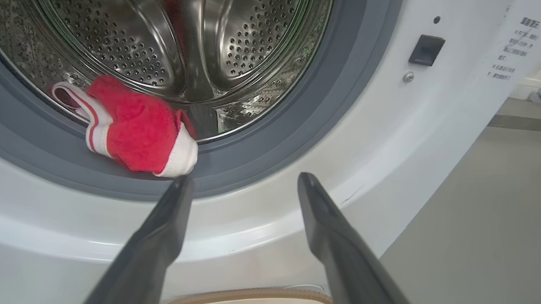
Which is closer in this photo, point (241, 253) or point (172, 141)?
point (172, 141)

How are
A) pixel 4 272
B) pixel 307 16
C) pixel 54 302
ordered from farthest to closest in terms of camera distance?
pixel 307 16
pixel 54 302
pixel 4 272

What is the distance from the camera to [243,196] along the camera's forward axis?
278 mm

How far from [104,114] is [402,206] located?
13.69 inches

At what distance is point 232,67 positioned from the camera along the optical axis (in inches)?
22.38

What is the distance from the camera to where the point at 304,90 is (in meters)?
0.26

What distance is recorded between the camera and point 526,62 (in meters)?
0.23

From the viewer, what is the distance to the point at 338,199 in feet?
0.96

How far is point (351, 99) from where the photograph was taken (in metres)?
0.23

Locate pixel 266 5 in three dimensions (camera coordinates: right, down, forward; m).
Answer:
(-0.008, -0.280, 0.512)

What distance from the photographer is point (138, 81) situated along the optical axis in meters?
0.54

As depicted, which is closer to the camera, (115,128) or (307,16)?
(115,128)

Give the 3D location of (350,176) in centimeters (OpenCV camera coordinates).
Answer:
(8.3, 2.7, 28.6)

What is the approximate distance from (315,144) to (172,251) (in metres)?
0.19

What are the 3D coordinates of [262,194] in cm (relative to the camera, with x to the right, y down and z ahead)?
(-0.8, 4.7, 28.4)

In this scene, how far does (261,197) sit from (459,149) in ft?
0.67

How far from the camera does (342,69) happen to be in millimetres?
215

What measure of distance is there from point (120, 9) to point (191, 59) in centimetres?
15.2

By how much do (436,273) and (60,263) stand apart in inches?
29.25

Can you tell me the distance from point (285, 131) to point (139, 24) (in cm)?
41.0

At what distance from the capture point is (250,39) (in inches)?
21.51

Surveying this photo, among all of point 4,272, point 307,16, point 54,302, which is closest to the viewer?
point 4,272
